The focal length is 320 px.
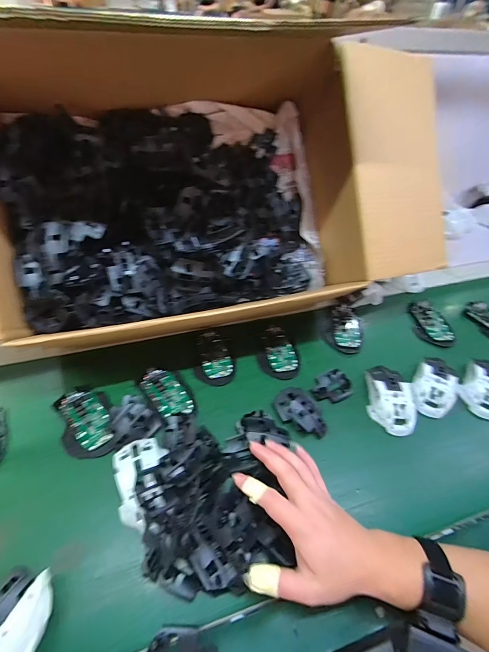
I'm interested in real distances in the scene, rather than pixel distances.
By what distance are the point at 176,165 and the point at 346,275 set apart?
1.071 feet

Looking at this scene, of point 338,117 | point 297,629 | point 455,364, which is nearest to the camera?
point 297,629

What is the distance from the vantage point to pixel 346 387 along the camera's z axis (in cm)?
51.6

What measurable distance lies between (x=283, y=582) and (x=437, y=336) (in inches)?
19.19

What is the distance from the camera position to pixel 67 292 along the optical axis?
0.434 m

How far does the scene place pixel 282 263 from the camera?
581mm

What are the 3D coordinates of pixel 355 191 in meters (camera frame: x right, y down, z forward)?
(0.166, -0.201, 0.476)

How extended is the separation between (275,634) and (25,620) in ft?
0.776

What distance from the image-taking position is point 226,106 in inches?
21.76

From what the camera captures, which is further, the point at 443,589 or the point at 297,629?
the point at 297,629

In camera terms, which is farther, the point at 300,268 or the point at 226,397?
the point at 300,268

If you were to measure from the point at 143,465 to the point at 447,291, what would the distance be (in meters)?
0.685

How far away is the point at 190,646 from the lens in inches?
12.21

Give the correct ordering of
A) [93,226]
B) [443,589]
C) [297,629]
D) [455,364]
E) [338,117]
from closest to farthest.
[443,589] → [297,629] → [93,226] → [338,117] → [455,364]

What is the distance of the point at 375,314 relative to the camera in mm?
741

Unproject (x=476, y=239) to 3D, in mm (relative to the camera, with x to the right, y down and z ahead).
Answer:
(633, -237, 867)

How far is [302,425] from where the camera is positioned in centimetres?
45.7

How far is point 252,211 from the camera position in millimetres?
552

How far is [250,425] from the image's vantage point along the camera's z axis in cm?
45.8

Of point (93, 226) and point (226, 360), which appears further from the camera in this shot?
point (226, 360)

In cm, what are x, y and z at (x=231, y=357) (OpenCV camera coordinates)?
(-2.2, 5.4, 54.6)

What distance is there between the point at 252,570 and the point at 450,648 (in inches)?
7.21

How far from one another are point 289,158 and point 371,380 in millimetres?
420
